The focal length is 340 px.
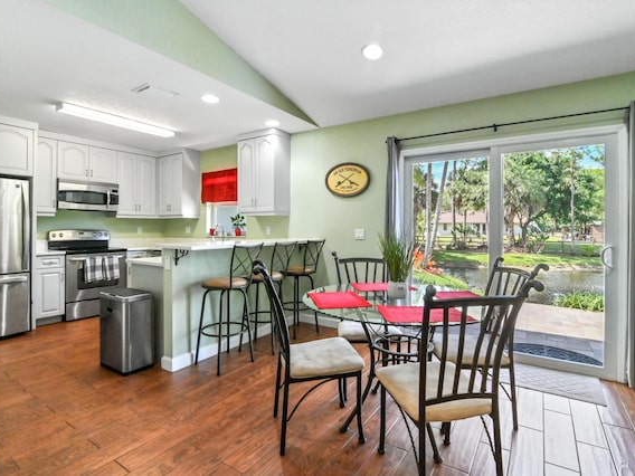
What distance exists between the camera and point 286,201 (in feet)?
14.8

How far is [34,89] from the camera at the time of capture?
3118mm

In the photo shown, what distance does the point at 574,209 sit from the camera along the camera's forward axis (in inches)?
114

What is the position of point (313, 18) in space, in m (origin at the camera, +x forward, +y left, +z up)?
(2.57, 0.03, 1.64)

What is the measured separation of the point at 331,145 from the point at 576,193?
2.55 m

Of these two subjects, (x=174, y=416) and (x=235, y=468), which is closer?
(x=235, y=468)

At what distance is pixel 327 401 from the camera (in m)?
2.39

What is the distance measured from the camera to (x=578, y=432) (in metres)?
2.00

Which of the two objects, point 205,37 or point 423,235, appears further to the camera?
point 423,235

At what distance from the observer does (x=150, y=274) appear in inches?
126

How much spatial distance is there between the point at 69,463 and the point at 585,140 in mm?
4143

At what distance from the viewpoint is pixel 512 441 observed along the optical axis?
1.92 meters

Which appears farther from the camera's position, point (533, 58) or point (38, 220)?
point (38, 220)

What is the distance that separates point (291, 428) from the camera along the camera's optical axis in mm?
2073

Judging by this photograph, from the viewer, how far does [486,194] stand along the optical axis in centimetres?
329

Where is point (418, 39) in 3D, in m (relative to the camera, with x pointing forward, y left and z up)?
(2.63, -0.78, 1.52)

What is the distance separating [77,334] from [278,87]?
11.5ft

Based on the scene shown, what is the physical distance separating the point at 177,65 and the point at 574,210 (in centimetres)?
345

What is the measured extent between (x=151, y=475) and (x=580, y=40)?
3.78 m

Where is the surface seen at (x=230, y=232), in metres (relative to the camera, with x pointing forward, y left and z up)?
(5.36, 1.34, 0.08)

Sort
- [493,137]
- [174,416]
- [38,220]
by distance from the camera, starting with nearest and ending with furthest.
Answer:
[174,416]
[493,137]
[38,220]

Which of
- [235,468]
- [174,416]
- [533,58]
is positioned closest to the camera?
[235,468]

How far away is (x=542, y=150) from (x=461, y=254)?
46.3 inches
